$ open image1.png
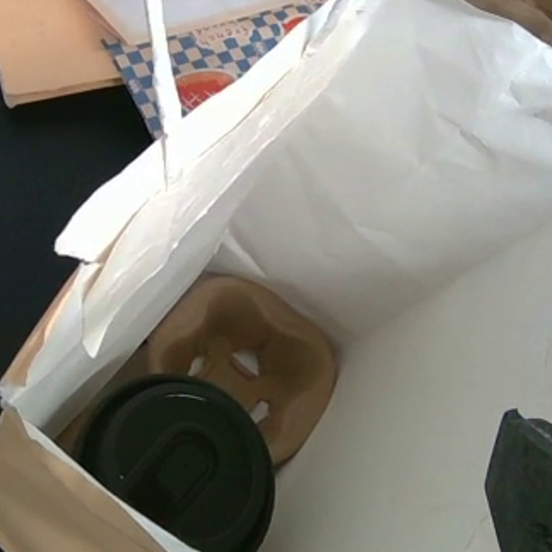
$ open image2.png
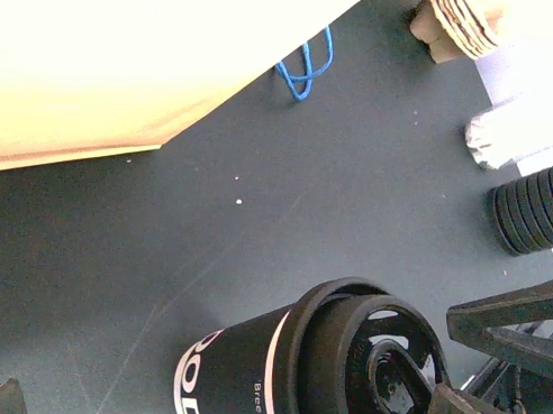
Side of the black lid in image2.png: right.
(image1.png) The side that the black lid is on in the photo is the left.
